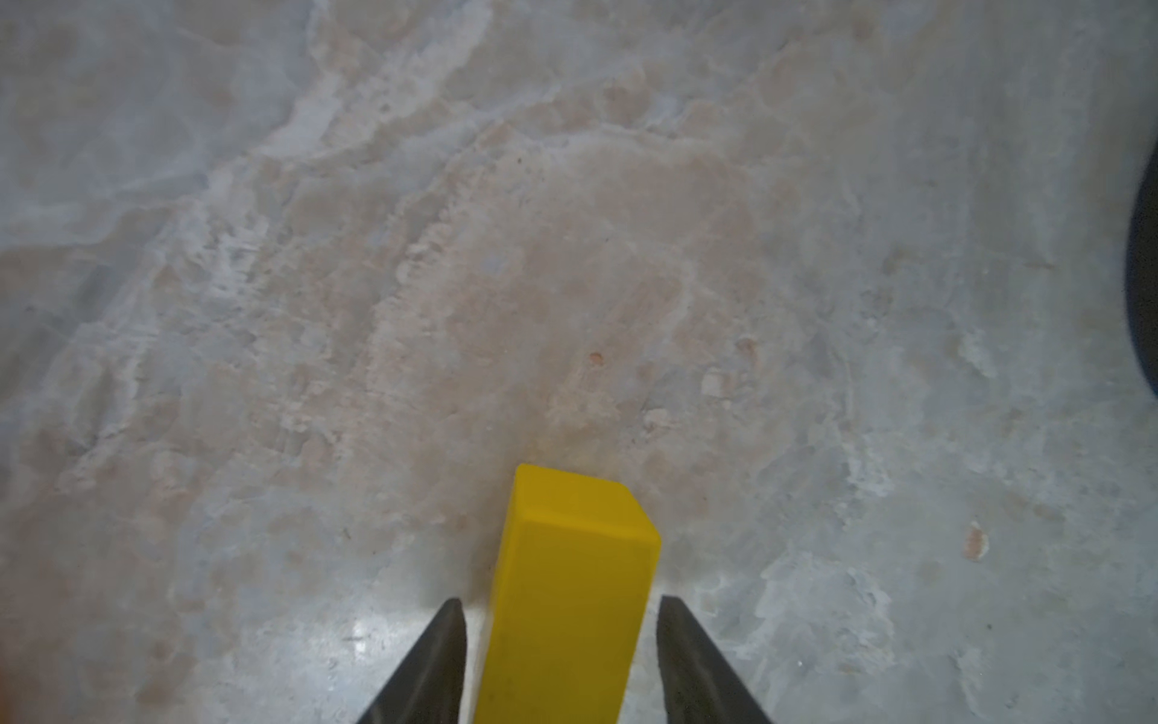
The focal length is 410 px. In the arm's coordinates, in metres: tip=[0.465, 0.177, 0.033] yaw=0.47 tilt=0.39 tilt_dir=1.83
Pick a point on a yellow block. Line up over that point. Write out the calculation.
Yellow block: pixel (581, 539)
Spot straight below the gripper: (567, 608)
Gap right in the picture ≈ 0.001 m
Gap up in the picture ≈ 0.024 m
Picture right, in the arm's axes = (cos(yaw), sin(yaw)) = (cos(0.47), sin(0.47)) = (0.892, 0.453)
Picture up, in the arm's axes = (-sin(yaw), cos(yaw)) = (-0.453, 0.892)
Move = gap right · picture right + gap up · picture up = 0.001 · (0.892, 0.453) + 0.024 · (-0.453, 0.892) = (-0.010, 0.022) m
Goal = tip + move = (0.465, 0.177) + (-0.010, 0.022) = (0.455, 0.199) m
Distance to move = √((-0.010)² + 0.022²) = 0.024 m
Already lined up (within 0.02 m)? 0.024 ≥ 0.02, so no
